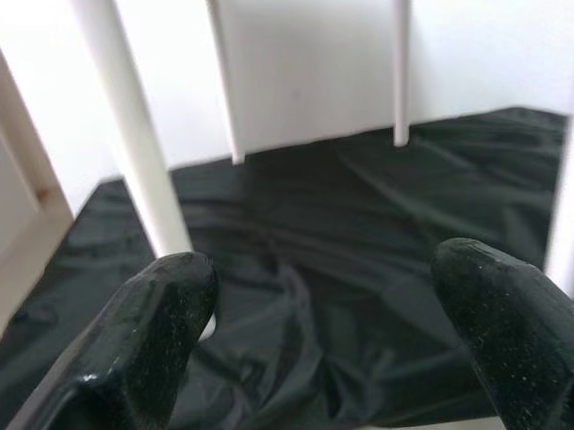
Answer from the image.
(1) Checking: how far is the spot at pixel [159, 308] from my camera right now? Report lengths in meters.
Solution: 0.071
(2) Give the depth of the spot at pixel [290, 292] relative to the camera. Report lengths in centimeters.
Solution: 38.6
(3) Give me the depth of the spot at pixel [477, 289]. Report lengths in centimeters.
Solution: 8.1
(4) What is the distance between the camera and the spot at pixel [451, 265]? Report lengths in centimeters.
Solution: 9.1
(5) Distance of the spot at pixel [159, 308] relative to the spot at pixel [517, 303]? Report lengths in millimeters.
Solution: 66
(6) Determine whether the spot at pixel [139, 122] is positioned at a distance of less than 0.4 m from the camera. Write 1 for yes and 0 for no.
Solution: 1
